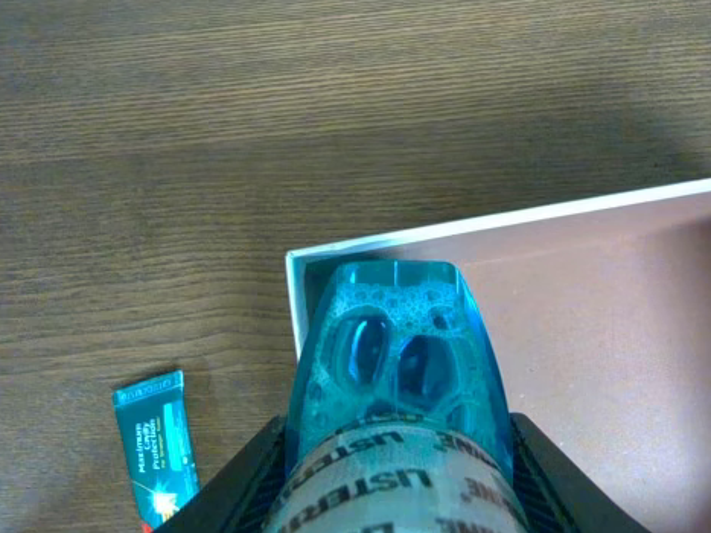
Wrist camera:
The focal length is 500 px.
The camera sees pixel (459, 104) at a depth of 23 centimetres.
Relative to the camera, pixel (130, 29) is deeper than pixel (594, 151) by 4 centimetres.
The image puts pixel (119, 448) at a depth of 23 centimetres.
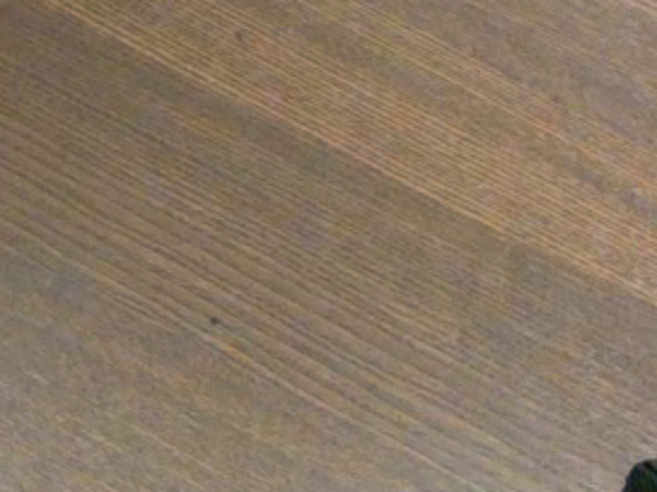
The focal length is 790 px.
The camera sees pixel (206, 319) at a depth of 34 centimetres.
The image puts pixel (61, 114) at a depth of 35 centimetres.
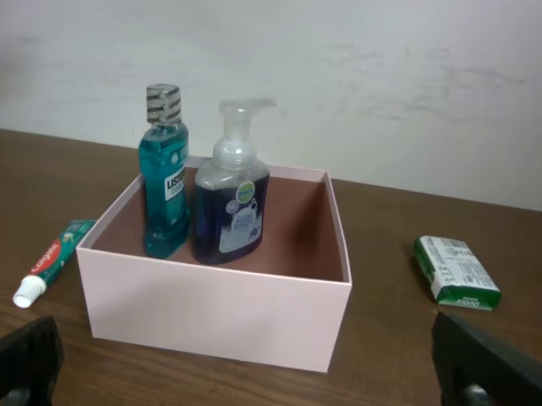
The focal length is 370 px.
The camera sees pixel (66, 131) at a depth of 67 centimetres.
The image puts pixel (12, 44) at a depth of 60 centimetres.
